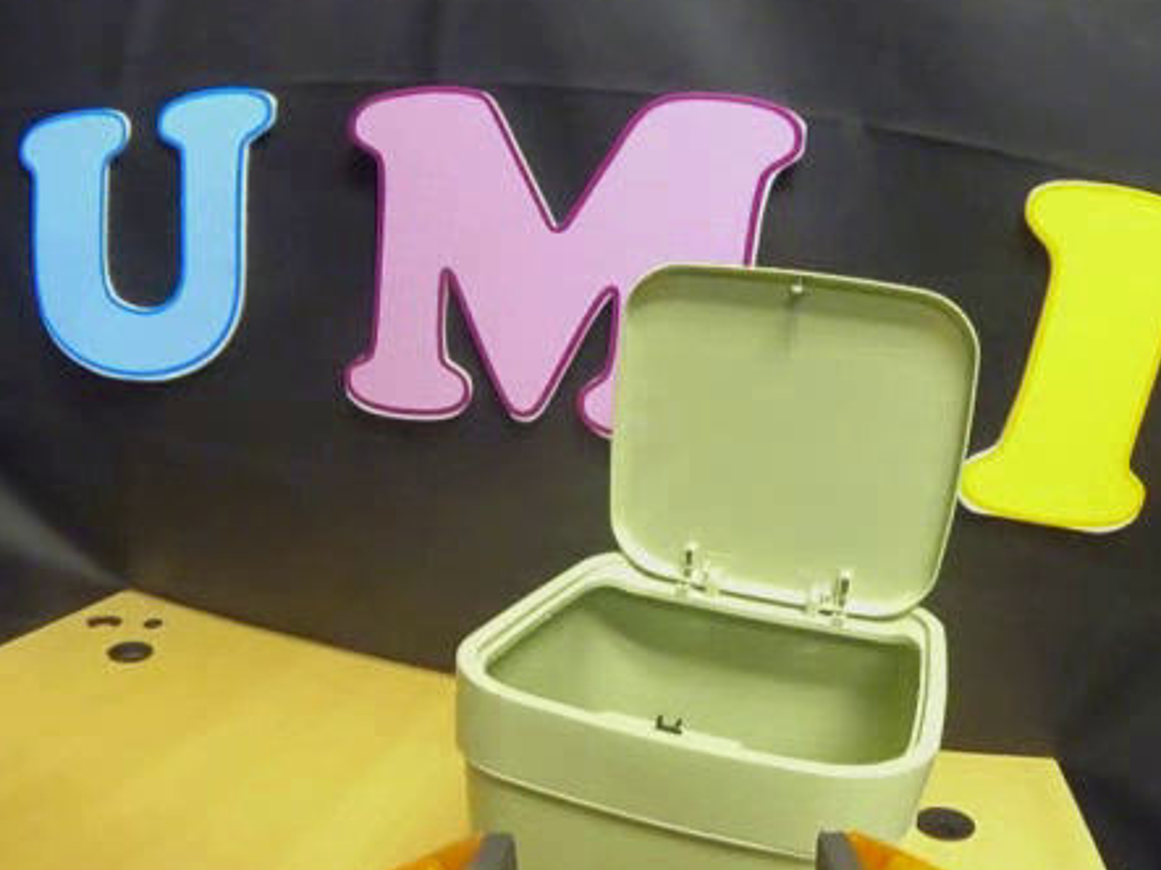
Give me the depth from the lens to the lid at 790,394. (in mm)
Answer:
about 438 millimetres
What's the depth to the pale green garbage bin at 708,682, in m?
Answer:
about 0.514 metres
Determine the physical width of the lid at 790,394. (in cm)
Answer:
about 19.2 centimetres
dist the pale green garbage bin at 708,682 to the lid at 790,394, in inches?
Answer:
about 8.3 inches
